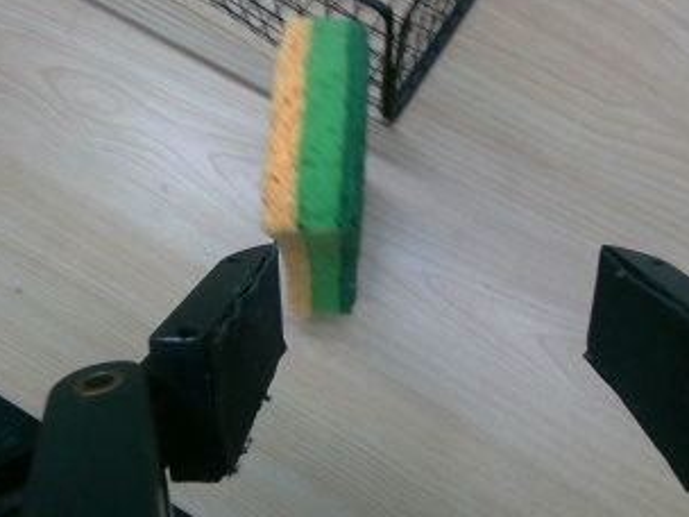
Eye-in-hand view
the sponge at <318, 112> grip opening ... 2.6 centimetres.
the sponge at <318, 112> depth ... 13.4 centimetres.
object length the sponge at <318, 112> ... 10.3 centimetres.
